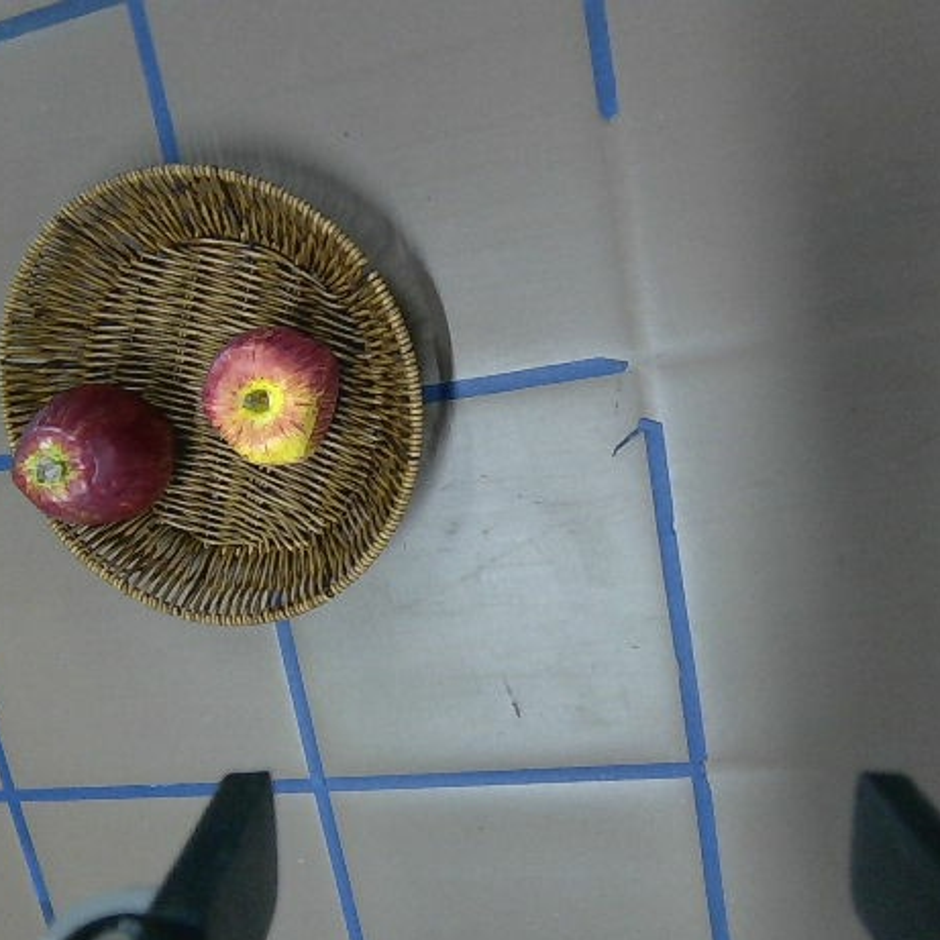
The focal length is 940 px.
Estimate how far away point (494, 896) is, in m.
0.586
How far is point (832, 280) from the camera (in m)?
0.460
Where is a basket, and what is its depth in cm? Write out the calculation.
Position in the image: (172, 259)
Edge pixels: (108, 181), (319, 604)
Apparent size = sqrt((319 - 108)**2 + (604 - 181)**2) = 473 px
Real size ~ 25.1 cm
Depth = focal length * real size / apparent size = 940 * 25.1 / 473 = 49.9 cm
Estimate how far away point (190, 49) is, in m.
0.501
